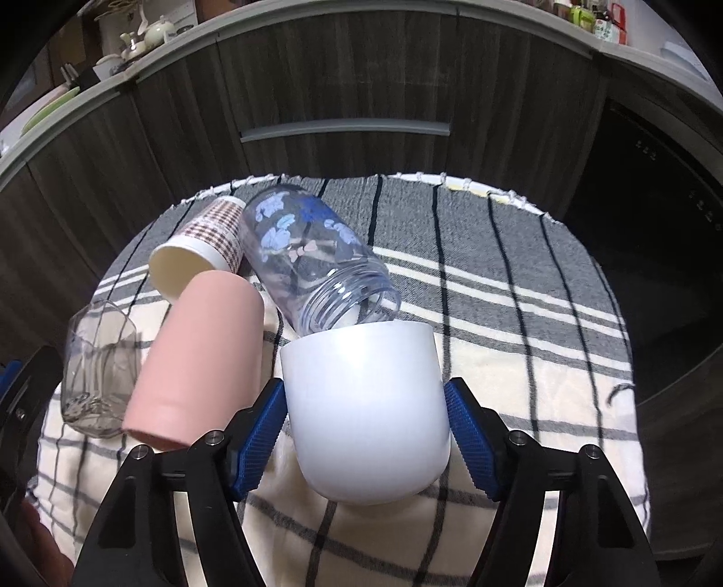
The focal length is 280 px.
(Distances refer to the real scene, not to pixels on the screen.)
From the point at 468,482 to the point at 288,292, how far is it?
0.14 metres

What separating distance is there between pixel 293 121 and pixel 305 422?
0.77 meters

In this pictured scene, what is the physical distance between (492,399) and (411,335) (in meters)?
0.10

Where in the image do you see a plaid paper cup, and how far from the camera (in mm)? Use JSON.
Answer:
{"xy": [199, 251], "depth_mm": 154}

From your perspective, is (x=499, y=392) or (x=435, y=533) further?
(x=499, y=392)

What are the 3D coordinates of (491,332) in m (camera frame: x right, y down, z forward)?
(0.088, 0.015, 0.182)

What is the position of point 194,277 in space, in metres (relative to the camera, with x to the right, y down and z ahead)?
(-0.107, -0.021, 0.150)

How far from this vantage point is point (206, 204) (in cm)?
30.4

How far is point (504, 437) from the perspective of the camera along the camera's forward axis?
0.07 metres

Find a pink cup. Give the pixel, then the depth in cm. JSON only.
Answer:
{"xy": [199, 357], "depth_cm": 11.1}

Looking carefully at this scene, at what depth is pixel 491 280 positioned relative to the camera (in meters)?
0.21

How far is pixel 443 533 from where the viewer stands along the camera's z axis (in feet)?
0.37

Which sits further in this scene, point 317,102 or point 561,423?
point 317,102

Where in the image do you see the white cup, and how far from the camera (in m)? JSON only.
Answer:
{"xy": [368, 416], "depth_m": 0.084}

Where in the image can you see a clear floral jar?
(312,260)

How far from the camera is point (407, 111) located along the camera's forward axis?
561mm

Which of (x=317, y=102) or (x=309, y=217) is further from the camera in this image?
(x=317, y=102)

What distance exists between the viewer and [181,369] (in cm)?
10.4

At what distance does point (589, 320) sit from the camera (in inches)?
7.10

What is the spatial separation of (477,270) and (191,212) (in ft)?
1.13

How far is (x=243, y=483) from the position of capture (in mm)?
60
